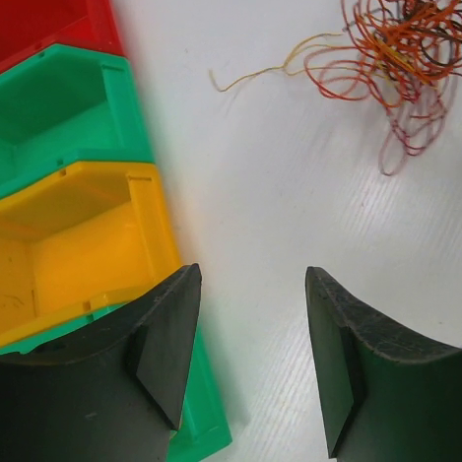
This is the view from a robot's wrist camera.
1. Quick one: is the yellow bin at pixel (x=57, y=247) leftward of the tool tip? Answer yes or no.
Yes.
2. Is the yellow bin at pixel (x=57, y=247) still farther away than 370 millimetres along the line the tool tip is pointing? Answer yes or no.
No.
